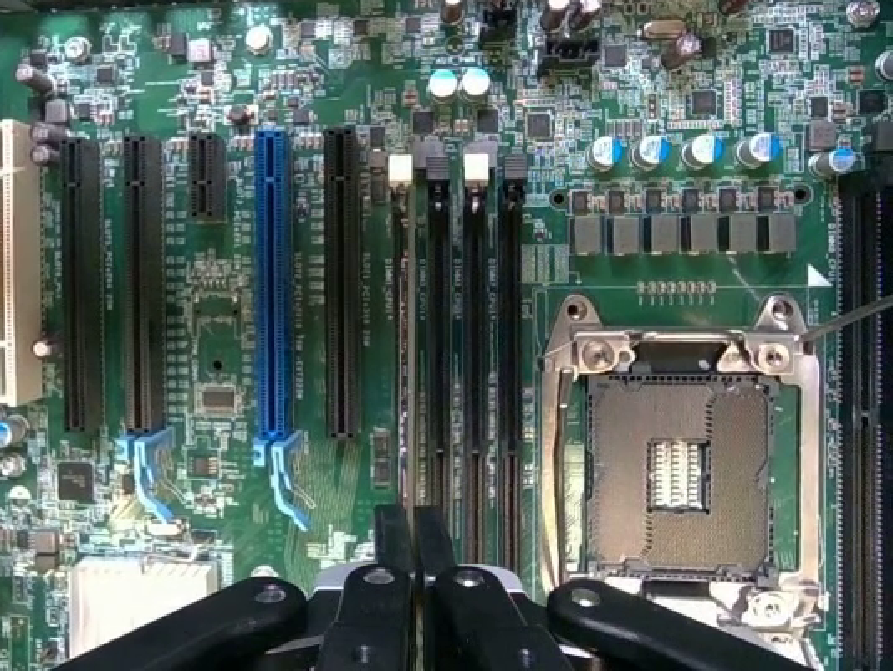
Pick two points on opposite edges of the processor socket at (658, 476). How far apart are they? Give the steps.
Physical span: about 7.9 cm
Edges: (539, 476), (823, 476)
Span in the image = 823 - 539 = 284 px
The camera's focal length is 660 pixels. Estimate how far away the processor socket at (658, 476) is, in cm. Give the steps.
Depth = focal length * physical span / span in the image = 660 * 7.9 / 284 = 18.4 cm
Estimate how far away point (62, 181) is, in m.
0.20
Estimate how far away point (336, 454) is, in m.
0.20
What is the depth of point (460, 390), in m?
0.19
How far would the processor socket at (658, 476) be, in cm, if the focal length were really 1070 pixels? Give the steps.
Depth = focal length * physical span / span in the image = 1070 * 7.9 / 284 = 29.8 cm
